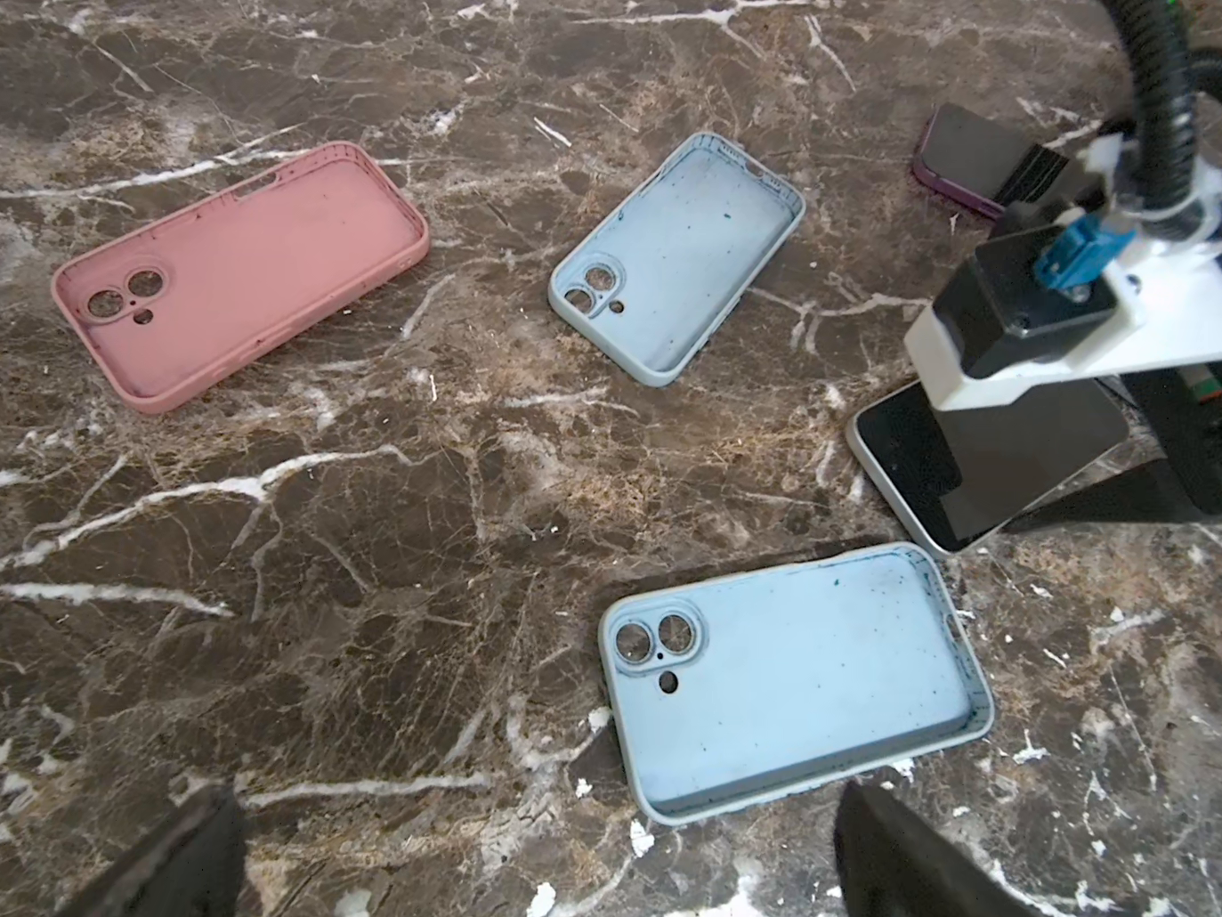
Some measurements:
Input: checking depth order, the phone at (978, 163) or the pink case at (189, 296) nearer the camera?
Output: The pink case
Input: Could you work out the distance between the pink case at (189, 296) and the phone at (978, 163)?
Output: Approx. 43.6 cm
Input: Please, the length of the pink case at (189, 296)?
Output: Approx. 15.1 cm
